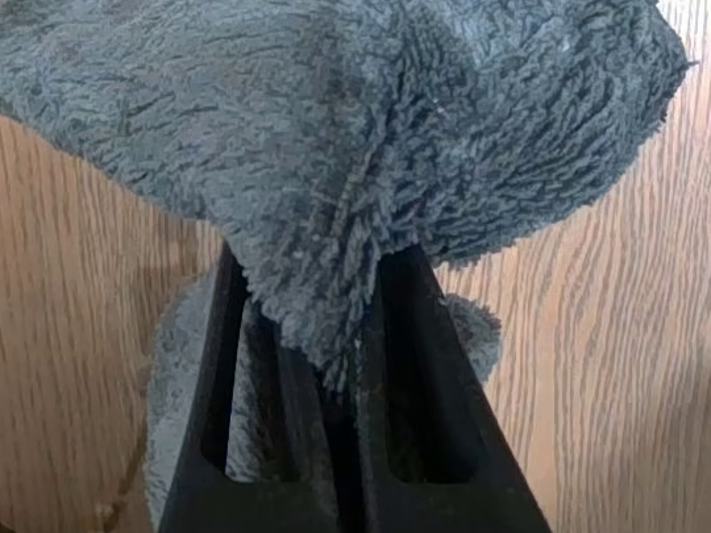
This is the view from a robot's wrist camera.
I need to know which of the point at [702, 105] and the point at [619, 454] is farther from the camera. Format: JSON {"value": "point at [619, 454]"}
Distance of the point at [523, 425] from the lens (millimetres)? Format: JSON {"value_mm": 580}
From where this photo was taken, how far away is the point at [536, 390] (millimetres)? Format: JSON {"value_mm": 569}
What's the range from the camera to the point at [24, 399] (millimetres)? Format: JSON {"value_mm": 530}
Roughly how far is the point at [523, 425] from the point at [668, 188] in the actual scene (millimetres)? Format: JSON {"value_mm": 177}
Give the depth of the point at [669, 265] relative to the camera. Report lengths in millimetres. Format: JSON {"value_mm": 542}
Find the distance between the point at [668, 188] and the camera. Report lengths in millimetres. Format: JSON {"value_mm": 523}
